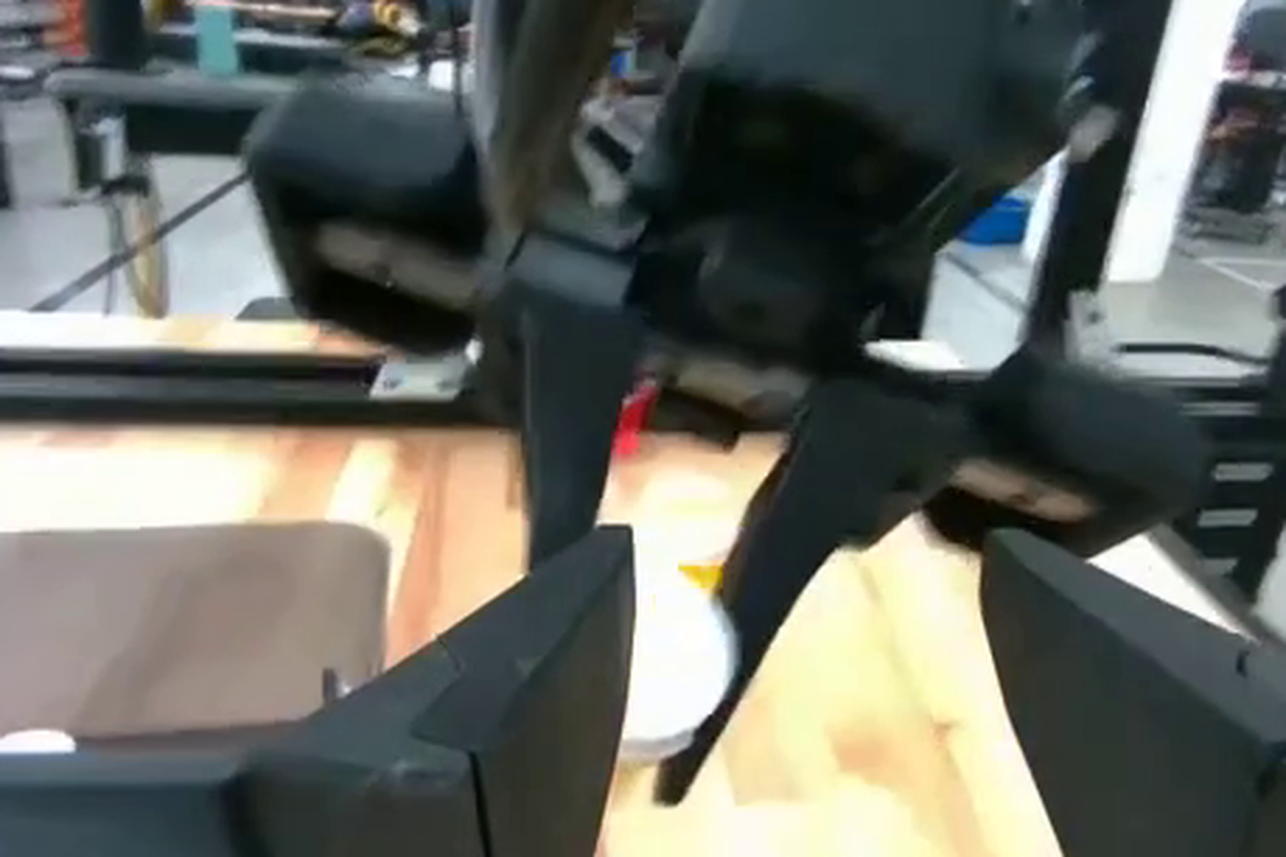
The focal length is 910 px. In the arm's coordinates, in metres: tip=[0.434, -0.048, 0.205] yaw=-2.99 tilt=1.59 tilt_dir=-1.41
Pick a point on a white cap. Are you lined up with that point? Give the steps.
White cap: pixel (665, 679)
Going straight down, the gripper lands: below the picture
Offset right in the picture ≈ -0.017 m
Offset up in the picture ≈ 0.017 m
Picture right, in the arm's axes = (cos(yaw), sin(yaw)) = (cos(-2.99), sin(-2.99)) = (-0.989, -0.151)
Picture up, in the arm's axes = (-sin(yaw), cos(yaw)) = (0.151, -0.989)
Move = offset right * picture right + offset up * picture up = -0.017 * (-0.989, -0.151) + 0.017 * (0.151, -0.989) = (0.019, -0.014) m
Target = tip + move = (0.434, -0.048) + (0.019, -0.014) = (0.453, -0.062) m
Length of the move = sqrt(0.019^2 + (-0.014)^2) = 0.024 m
Lined up (within 0.02 m)? 0.024 >= 0.02, so no
